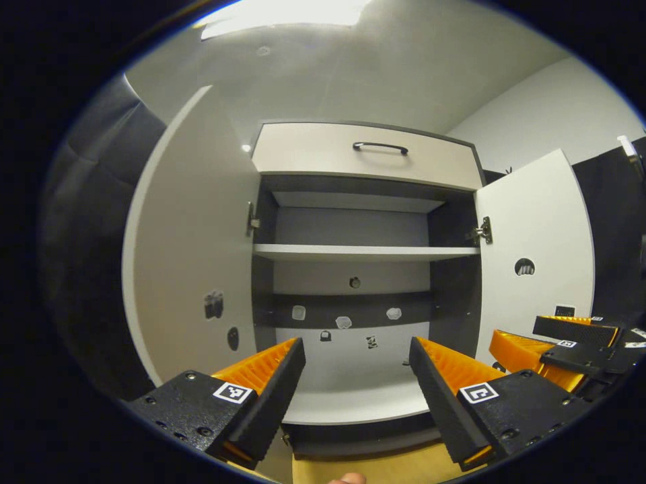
What depth does the camera see point (240, 196) at? No need to be exact.
31 centimetres.
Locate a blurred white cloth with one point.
I don't see the blurred white cloth anywhere in the frame.
